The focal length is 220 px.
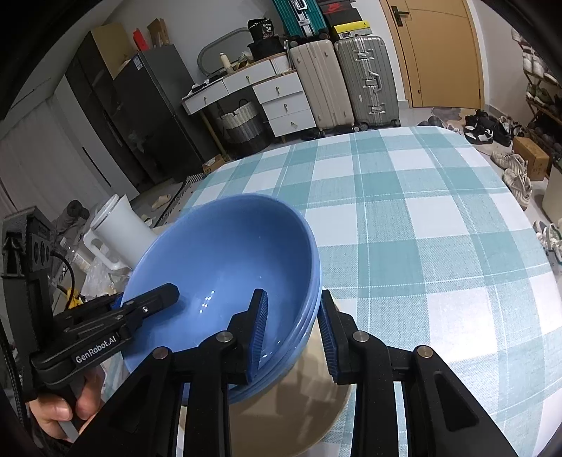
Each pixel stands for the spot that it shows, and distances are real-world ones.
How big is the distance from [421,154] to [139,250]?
79.7cm

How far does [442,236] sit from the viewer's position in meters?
0.231

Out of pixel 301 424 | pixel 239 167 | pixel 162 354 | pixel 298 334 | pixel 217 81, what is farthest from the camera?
pixel 217 81

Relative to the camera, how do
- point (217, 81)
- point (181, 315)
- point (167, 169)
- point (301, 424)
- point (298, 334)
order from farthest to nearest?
point (167, 169), point (217, 81), point (181, 315), point (301, 424), point (298, 334)

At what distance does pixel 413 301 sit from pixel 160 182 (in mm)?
2922

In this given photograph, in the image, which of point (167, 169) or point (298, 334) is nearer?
point (298, 334)

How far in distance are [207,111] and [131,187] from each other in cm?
172.0

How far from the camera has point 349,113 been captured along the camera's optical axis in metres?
1.446

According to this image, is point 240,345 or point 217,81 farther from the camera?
point 217,81

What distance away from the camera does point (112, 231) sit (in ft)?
1.565

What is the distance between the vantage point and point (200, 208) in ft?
0.679

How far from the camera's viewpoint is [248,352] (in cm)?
7.3

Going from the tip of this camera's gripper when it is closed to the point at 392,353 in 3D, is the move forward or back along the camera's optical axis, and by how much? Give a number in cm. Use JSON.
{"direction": "back", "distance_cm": 5.9}

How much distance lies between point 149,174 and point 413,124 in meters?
2.971

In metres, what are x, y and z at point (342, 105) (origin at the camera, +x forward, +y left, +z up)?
(1.402, -0.404, 1.069)

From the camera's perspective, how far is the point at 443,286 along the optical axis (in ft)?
0.634

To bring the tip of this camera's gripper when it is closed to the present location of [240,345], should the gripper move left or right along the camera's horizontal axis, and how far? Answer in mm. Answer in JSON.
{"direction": "left", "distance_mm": 21}

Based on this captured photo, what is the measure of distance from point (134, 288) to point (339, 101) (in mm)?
1746

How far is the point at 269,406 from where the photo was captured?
167 millimetres

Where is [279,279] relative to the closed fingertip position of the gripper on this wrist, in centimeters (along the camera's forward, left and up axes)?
(5.0, 1.1, 0.6)

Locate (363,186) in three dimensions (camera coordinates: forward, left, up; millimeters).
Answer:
(342, -122, 94)

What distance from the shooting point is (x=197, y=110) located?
1541 mm

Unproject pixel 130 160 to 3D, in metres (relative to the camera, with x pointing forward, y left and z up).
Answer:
(2.081, 2.104, 1.075)

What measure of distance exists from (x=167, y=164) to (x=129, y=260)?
195.5 centimetres

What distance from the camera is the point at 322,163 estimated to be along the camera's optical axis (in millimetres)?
432

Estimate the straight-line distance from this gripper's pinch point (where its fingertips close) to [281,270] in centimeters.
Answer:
5.3

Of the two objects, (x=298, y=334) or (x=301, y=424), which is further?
(x=301, y=424)
